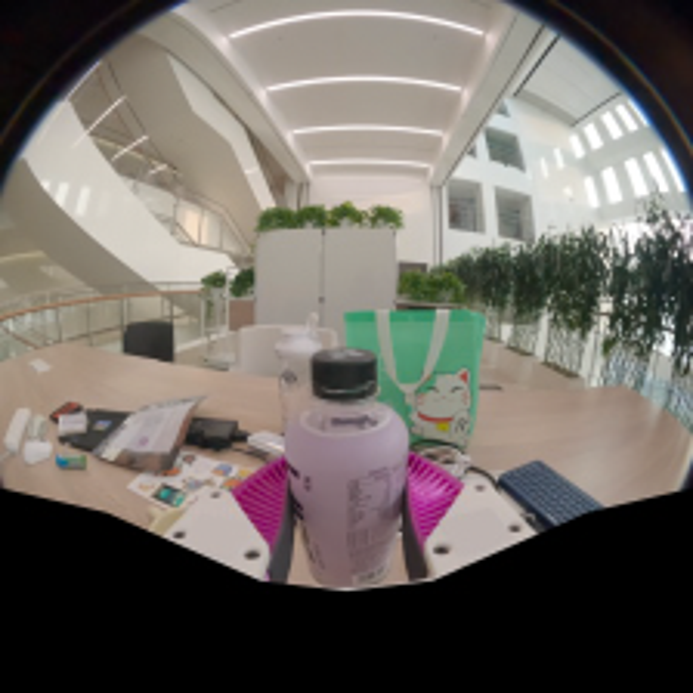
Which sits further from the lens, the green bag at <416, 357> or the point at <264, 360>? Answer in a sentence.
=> Depth comparison of the point at <264, 360> and the green bag at <416, 357>: the farther is the point at <264, 360>.
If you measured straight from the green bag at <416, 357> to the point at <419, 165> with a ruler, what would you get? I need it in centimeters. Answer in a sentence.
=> The estimated distance from the point at <419, 165> to the green bag at <416, 357> is 782.0 cm.
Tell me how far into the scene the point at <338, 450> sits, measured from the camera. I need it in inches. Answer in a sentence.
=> Seen from the camera, the point at <338, 450> lies at a depth of 3.6 in.
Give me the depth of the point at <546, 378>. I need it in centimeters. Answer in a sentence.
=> In this image, the depth of the point at <546, 378> is roughly 234.9 cm.
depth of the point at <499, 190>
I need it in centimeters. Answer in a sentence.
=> Seen from the camera, the point at <499, 190> lies at a depth of 484.1 cm.
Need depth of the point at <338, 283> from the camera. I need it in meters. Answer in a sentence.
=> Along the camera's viewing axis, the point at <338, 283> is 2.812 m out.
